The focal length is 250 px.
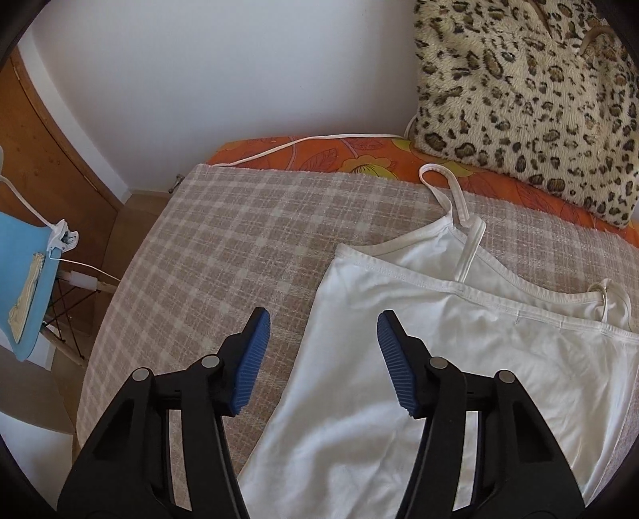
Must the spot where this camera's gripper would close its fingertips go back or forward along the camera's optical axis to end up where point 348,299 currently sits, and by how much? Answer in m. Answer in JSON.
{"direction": "forward", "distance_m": 0.058}

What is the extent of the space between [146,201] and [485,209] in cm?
140.6

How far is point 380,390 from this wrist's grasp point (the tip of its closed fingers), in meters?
0.076

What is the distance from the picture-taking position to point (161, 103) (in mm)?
474

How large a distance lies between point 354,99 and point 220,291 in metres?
0.328

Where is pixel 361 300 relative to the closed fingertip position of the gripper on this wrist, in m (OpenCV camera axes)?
(0.030, 0.001, 0.056)

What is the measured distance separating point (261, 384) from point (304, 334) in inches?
2.21

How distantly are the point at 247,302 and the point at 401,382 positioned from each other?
16.8 centimetres

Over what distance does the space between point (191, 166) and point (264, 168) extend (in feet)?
1.728

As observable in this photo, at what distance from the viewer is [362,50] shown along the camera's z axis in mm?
253

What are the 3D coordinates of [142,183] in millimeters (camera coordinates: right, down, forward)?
(-903, -346, 976)

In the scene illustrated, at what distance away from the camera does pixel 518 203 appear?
0.204 metres

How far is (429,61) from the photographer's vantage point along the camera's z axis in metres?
0.189

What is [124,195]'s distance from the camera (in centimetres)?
113.2

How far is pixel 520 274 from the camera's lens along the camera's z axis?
0.166 metres

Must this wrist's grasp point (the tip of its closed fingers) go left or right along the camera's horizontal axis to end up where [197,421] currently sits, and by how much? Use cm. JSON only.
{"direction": "left", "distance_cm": 3.5}

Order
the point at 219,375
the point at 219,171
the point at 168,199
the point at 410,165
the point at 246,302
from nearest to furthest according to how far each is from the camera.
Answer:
the point at 219,375, the point at 246,302, the point at 410,165, the point at 219,171, the point at 168,199

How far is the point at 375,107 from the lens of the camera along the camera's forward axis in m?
0.322

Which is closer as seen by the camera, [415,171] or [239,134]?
[415,171]

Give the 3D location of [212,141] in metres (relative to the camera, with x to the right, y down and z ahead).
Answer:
(-0.279, -0.284, 0.547)

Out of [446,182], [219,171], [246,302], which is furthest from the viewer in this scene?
[219,171]

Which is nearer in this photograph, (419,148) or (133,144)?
(419,148)

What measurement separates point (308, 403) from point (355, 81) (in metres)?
0.394

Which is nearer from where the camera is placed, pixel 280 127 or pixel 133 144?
pixel 280 127

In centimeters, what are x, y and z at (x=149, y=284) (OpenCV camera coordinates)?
(-22.3, 4.2, 26.4)

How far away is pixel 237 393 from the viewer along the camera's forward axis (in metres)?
0.067

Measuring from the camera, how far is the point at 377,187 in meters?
0.252
